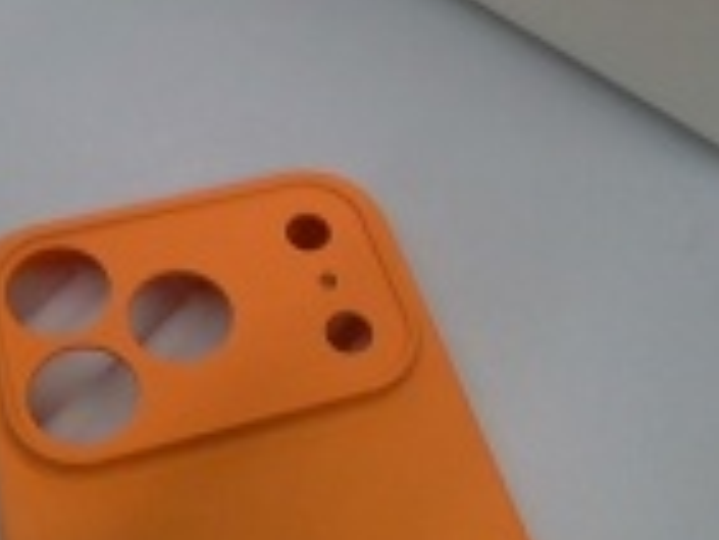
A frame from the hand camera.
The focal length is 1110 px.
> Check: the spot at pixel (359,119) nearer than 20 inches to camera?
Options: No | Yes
Yes
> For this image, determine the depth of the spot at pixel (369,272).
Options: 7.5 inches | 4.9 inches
7.5 inches
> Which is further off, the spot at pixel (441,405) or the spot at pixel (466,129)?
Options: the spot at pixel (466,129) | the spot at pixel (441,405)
the spot at pixel (466,129)
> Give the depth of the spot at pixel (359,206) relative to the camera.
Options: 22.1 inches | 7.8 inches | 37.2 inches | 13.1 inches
7.8 inches
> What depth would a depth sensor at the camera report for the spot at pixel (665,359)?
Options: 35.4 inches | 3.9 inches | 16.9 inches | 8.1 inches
8.1 inches
